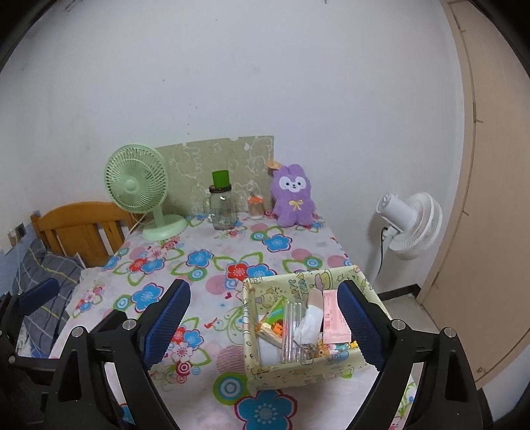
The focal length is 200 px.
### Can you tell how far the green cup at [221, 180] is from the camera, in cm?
59.1 cm.

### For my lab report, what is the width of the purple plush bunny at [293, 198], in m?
0.129 m.

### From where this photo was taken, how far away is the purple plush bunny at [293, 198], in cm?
63.7 cm.

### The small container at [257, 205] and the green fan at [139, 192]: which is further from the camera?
The small container.

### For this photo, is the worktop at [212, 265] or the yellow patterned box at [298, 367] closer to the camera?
The yellow patterned box.

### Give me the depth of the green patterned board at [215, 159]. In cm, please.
68.3 cm.

